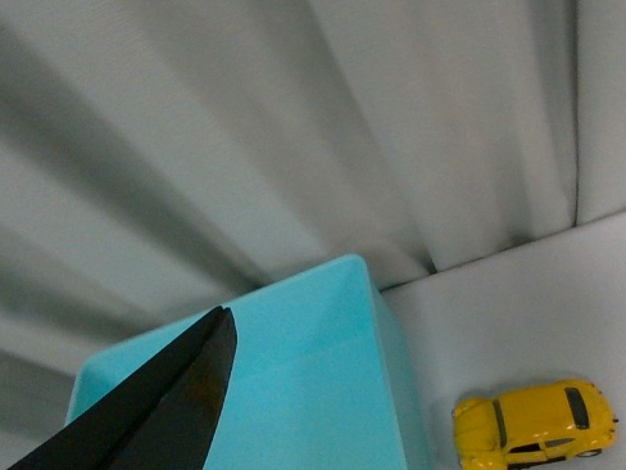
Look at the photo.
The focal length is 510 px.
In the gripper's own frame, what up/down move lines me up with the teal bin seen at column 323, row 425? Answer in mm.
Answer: 285 mm down.
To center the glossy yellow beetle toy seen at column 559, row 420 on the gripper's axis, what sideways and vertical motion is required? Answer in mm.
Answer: 100 mm to the right, then 209 mm down.
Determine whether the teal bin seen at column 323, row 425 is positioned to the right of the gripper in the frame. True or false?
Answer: False.
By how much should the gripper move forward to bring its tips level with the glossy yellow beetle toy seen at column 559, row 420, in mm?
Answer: 131 mm.
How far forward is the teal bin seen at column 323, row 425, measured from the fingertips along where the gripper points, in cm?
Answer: 18.4 cm.
